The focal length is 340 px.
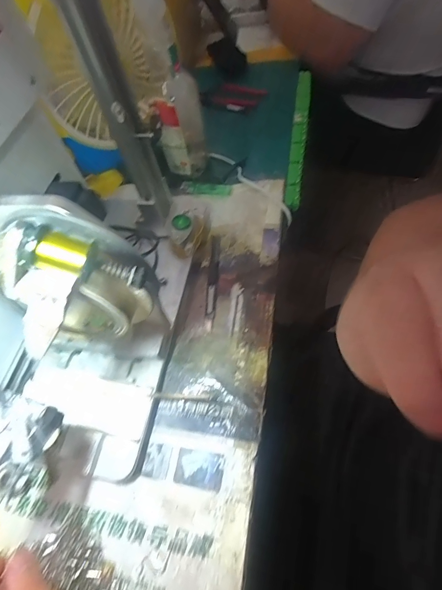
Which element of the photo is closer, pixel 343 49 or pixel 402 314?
pixel 402 314

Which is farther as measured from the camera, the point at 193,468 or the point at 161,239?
the point at 161,239

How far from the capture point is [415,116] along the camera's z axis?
826 millimetres

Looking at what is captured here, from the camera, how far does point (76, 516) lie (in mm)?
312

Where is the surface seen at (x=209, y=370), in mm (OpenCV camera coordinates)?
(-12, 80, 363)

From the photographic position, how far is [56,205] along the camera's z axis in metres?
0.225

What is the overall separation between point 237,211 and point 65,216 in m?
0.287

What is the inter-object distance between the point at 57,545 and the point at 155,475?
0.098m

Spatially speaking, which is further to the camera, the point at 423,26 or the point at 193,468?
the point at 423,26

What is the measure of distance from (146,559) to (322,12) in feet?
2.623

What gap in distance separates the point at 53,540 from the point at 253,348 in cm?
25.2

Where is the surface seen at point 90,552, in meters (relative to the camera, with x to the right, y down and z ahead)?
(-0.113, 0.222, 0.294)

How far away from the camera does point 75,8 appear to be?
26.3cm

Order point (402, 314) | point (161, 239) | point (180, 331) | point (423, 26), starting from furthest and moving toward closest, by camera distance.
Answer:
point (423, 26) > point (161, 239) > point (180, 331) > point (402, 314)

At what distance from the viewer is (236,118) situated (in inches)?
24.39

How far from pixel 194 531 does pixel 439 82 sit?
0.944 m

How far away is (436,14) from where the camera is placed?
633mm

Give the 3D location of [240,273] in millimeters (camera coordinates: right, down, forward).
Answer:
(25, -26, 424)

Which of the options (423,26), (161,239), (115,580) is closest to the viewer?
(115,580)

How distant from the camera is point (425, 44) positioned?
0.722 meters

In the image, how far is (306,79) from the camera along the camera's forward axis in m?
0.619

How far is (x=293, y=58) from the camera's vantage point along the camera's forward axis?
68.9 cm

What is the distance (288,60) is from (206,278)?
52.8 centimetres
